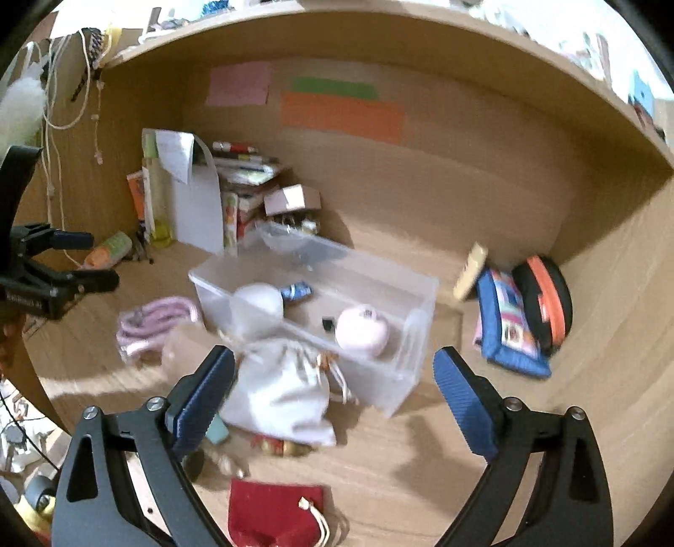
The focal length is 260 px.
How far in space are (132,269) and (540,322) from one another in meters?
0.622

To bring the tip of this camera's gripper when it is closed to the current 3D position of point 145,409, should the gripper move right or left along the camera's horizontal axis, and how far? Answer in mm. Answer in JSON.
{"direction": "left", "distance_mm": 60}

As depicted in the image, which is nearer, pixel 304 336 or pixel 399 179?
pixel 304 336

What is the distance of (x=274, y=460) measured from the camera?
18.7 cm

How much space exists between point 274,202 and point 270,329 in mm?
233

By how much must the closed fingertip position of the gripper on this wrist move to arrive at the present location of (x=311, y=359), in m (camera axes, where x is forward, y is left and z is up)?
(0.080, 0.019, -0.029)

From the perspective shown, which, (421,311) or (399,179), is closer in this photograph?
(421,311)

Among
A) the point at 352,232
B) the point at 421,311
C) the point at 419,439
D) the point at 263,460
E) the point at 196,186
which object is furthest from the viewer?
the point at 352,232

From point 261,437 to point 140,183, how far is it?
1.588 feet

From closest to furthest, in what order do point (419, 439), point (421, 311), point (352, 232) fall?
point (419, 439)
point (421, 311)
point (352, 232)

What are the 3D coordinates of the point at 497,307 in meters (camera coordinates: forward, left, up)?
(0.303, -0.225, -0.038)

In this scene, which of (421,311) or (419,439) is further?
(421,311)

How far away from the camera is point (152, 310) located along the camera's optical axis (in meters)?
0.269

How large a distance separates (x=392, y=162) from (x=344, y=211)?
0.122 m

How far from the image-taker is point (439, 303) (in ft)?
1.301

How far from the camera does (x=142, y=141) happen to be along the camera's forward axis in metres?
0.322

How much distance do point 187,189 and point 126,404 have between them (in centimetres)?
33.8

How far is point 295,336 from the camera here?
8.90 inches

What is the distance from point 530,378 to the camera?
0.926 feet

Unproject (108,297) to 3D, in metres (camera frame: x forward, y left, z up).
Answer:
(0.292, 0.348, -0.026)

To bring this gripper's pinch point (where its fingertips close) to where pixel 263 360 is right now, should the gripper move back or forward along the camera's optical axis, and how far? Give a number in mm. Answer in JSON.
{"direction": "forward", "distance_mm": 75}

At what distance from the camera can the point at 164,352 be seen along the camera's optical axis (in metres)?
0.193

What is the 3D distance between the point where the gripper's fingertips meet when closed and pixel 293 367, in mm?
84

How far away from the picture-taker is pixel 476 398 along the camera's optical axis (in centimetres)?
6.9

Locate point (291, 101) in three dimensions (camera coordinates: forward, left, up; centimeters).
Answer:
(35.7, 6.9, 30.0)

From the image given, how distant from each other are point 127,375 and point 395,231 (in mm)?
450

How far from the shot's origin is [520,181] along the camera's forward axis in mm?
308
